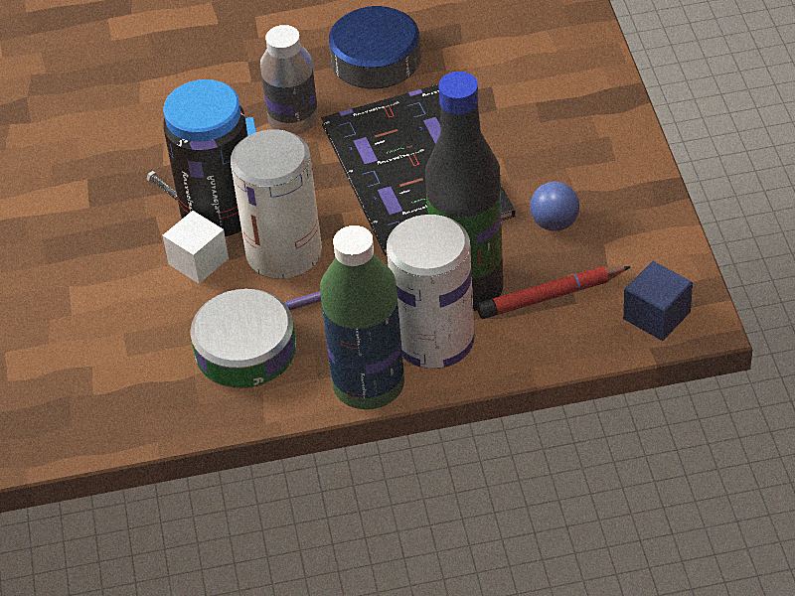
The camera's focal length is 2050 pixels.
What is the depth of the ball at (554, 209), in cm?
179.4
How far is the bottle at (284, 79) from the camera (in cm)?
184.9
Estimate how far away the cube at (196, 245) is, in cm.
185.2
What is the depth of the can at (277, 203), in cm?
180.4
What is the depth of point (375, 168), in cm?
183.4
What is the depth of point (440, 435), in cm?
260.0
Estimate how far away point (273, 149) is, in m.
1.696
